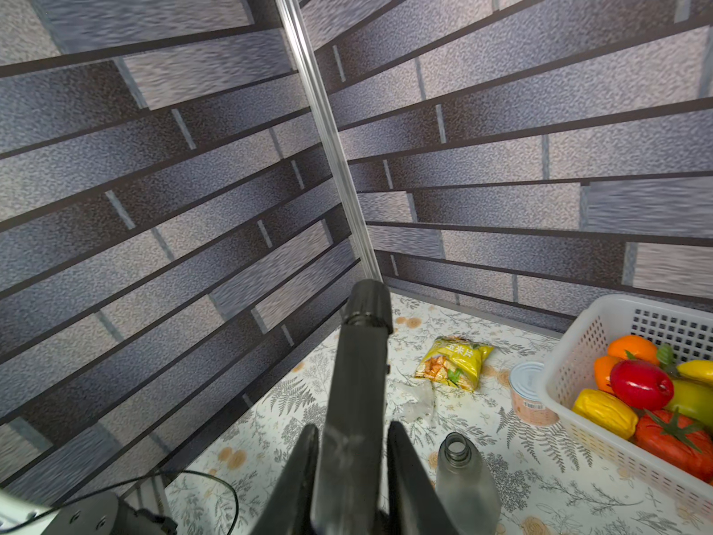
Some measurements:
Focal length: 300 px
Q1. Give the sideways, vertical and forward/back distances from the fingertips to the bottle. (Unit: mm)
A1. 135 mm right, then 282 mm down, then 147 mm forward

